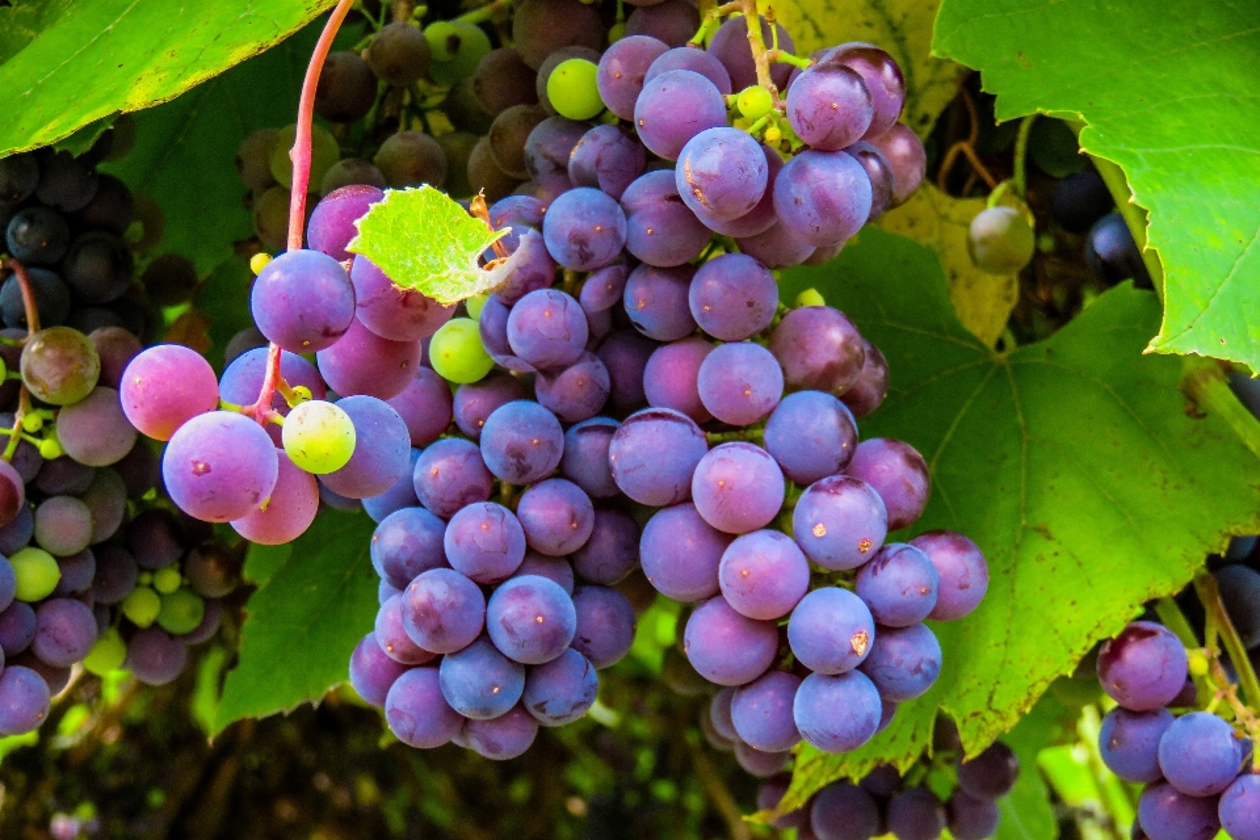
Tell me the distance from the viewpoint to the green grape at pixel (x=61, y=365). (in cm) 28.2
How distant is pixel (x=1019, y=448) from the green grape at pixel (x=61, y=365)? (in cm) 16.4
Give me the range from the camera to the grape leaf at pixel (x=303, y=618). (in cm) 31.8
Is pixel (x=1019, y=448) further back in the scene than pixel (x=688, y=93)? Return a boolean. True
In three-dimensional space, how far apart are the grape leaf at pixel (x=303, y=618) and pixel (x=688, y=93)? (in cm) 13.1
